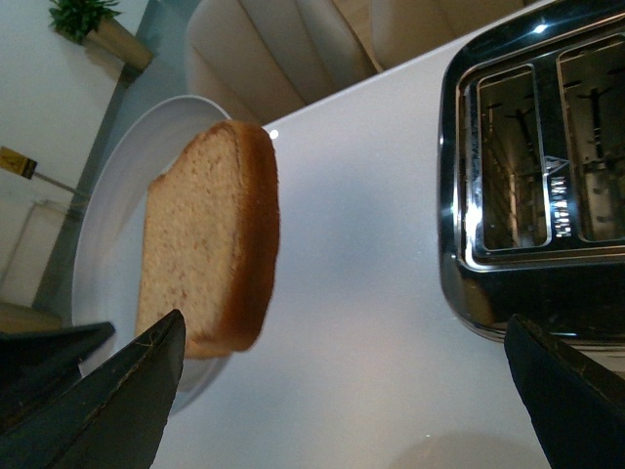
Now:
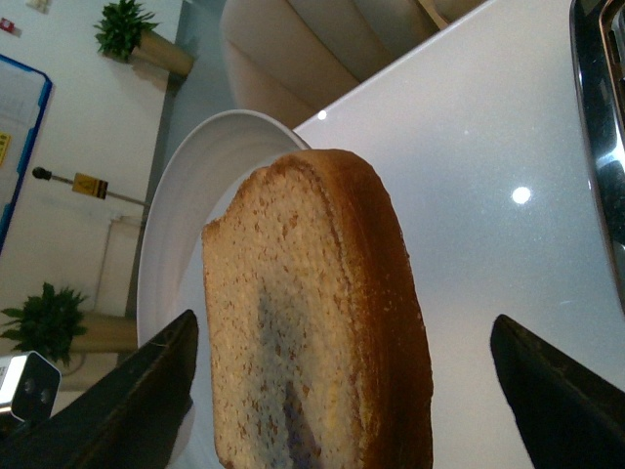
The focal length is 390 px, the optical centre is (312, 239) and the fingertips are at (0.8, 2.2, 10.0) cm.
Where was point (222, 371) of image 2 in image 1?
[149, 285]
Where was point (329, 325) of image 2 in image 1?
[227, 212]
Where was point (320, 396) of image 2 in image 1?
[217, 256]
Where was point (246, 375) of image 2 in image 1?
[169, 276]
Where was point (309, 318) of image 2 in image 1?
[217, 214]
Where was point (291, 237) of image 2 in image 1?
[214, 170]
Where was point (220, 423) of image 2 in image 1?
[142, 319]
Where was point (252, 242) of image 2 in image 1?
[188, 182]
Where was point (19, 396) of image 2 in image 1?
out of view
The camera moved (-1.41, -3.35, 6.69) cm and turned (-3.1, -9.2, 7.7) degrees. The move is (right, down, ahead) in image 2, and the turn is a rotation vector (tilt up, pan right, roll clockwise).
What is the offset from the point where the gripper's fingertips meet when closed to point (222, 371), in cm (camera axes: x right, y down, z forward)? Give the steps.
Match in image 1: (149, 285)
Lens distortion: small
With the camera's turn undone = (149, 285) rotated by (3.1, 9.2, -7.7) degrees = (225, 278)
Parallax in y = 278 − 371 = -93 px
Pixels from centre = 278 − 239 = 39 px
Depth = (focal length × move down − pixels from centre × move ahead) / parallax = (390 × (-3.35) − 39 × 6.69) / (-93) = (-1306.5 − 260.91) / (-93) = -1567.41 / (-93) = 16.9 cm
Right of the camera = (x − centre x) × depth / focal length = (222 − 312) × 16.9 / 390 = -3.9 cm
Down from the camera = (y − centre y) × depth / focal length = (371 − 239) × 16.9 / 390 = 5.7 cm
Offset = (right, down, depth) − fingertips = (-3.9, 5.7, 16.9) − (0.8, 2.2, 10.0) = (-4.7, 3.5, 6.9) cm
Would closing now pinch that exact spot? no
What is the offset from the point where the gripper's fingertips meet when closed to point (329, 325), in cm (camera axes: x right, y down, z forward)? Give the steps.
Match in image 1: (227, 212)
Lens distortion: small
With the camera's turn undone = (227, 212) rotated by (3.1, 9.2, -7.7) degrees = (286, 199)
Parallax in y = 199 − 325 = -126 px
Pixels from centre = 199 − 239 = -40 px
Depth = (focal length × move down − pixels from centre × move ahead) / parallax = (390 × (-3.35) − (-40) × 6.69) / (-126) = (-1306.5 − (-267.6)) / (-126) = -1038.9 / (-126) = 8.2 cm
Right of the camera = (x − centre x) × depth / focal length = (329 − 312) × 8.2 / 390 = 0.4 cm
Down from the camera = (y − centre y) × depth / focal length = (325 − 239) × 8.2 / 390 = 1.8 cm
Offset = (right, down, depth) − fingertips = (0.4, 1.8, 8.2) − (0.8, 2.2, 10.0) = (-0.4, -0.4, -1.8) cm
Would closing now pinch that exact spot? maybe
